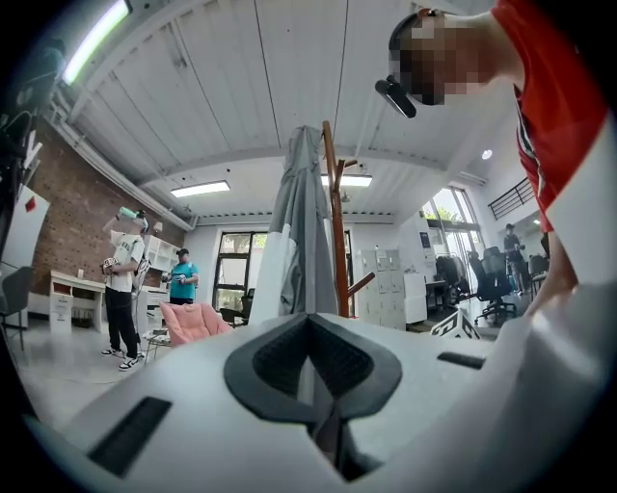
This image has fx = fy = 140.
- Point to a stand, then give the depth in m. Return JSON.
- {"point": [338, 235], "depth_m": 0.4}
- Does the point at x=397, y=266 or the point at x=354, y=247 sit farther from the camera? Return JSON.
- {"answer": "point at x=354, y=247"}
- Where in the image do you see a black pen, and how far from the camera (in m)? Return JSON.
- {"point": null, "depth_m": null}
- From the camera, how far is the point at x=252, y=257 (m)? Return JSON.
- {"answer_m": 3.8}
